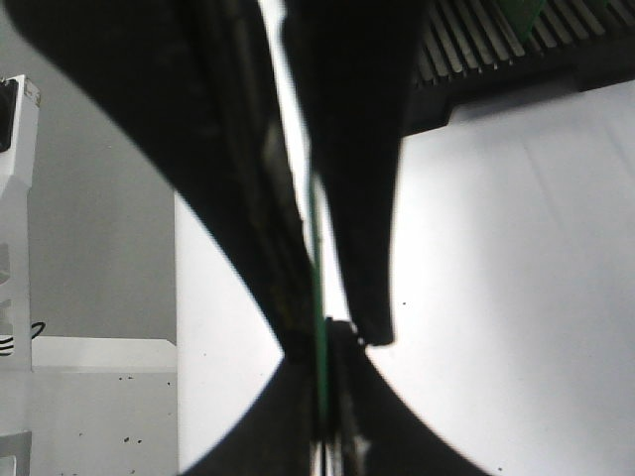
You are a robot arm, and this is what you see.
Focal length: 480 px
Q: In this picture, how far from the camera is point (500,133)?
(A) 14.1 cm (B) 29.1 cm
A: (B)
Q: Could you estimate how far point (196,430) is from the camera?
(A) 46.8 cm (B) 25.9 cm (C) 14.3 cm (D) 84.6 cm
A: (B)
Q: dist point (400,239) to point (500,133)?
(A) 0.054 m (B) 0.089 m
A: (B)
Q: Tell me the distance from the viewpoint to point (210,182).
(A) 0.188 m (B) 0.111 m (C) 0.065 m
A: (C)
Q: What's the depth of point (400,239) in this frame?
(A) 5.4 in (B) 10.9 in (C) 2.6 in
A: (B)
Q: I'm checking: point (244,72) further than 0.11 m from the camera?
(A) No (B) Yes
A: (A)
